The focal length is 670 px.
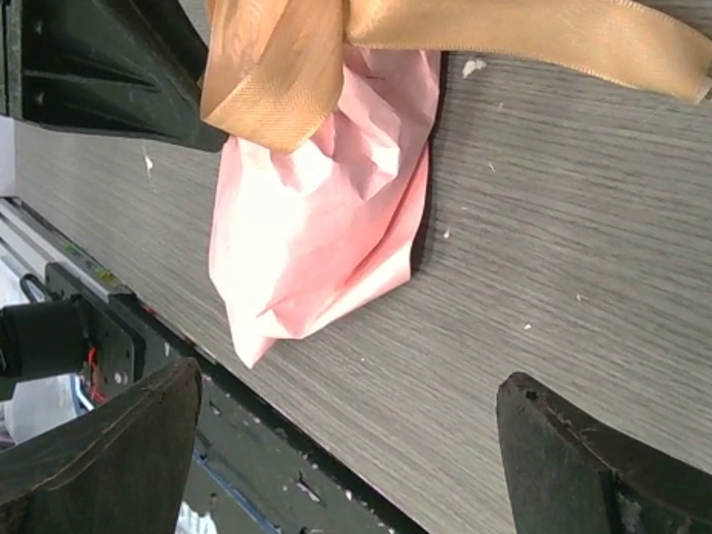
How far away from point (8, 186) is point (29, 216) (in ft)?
0.367

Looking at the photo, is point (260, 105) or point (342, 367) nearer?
point (260, 105)

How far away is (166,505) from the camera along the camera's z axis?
0.121 meters

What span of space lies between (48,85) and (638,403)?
24.2 centimetres

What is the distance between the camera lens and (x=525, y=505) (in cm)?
11.9

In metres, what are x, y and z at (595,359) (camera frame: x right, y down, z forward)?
(0.080, 0.031, 0.220)

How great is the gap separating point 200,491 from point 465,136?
30.7 cm

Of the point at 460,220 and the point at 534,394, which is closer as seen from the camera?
the point at 534,394

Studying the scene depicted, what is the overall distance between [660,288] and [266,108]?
0.430 feet

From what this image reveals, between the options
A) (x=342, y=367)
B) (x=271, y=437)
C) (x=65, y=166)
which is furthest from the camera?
(x=65, y=166)

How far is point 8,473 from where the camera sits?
0.268 ft

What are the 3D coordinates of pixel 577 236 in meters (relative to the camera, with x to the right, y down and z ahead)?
(0.074, -0.010, 0.222)

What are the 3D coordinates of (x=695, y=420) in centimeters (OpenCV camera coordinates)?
(10.2, 4.6, 19.6)

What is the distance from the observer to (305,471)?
351 millimetres

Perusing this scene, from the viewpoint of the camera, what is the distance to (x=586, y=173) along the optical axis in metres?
0.217

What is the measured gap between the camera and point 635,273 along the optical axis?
0.207m

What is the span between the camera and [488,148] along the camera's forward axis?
0.246 metres

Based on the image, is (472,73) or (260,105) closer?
(260,105)

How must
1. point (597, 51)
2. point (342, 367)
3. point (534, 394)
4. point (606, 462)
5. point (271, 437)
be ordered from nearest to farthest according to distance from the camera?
point (606, 462) → point (534, 394) → point (597, 51) → point (342, 367) → point (271, 437)

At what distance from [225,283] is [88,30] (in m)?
0.126

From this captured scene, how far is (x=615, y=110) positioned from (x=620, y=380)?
3.39 inches

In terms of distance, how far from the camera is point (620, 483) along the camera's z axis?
0.257ft

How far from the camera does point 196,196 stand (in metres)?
0.416
